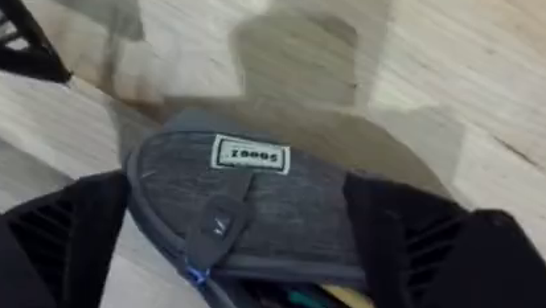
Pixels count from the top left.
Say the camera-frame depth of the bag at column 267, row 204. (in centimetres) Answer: Approximately 21.0 cm.
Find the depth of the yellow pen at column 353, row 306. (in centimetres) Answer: Approximately 26.0 cm.
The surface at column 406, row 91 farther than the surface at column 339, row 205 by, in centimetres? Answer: Approximately 3.7 cm.
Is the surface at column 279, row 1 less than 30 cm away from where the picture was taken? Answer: Yes.
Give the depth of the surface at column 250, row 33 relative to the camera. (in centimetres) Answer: Approximately 25.0 cm.
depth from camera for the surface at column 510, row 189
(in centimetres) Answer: Approximately 27.7 cm.
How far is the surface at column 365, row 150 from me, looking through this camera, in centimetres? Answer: Approximately 27.1 cm.
